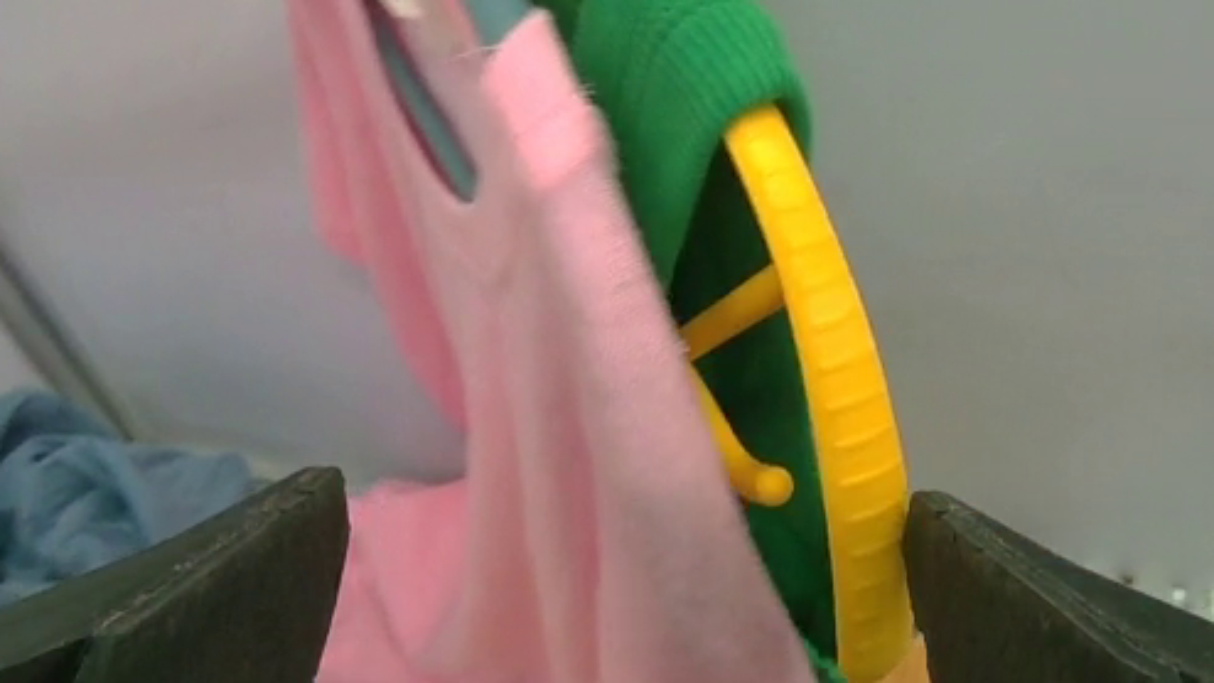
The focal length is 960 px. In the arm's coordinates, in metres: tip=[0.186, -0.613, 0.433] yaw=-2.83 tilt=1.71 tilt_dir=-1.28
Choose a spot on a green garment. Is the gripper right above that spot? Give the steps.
Green garment: at (674, 52)
Where the gripper would land: (635, 570)
Gap right in the image ~ 0.014 m
Gap up in the image ~ 0.033 m
Image right, in the arm's axes = (cos(yaw), sin(yaw)) = (cos(-2.83), sin(-2.83)) = (-0.952, -0.307)
Image up, in the arm's axes = (-sin(yaw), cos(yaw)) = (0.307, -0.952)
Move = gap right * image right + gap up * image up = 0.014 * (-0.952, -0.307) + 0.033 * (0.307, -0.952) = (-0.003, -0.036) m
Target = tip + move = (0.186, -0.613) + (-0.003, -0.036) = (0.183, -0.649) m
Length of the move = sqrt((-0.003)**2 + (-0.036)**2) = 0.036 m
Lined up (within 0.02 m)? 0.036 >= 0.02, so no
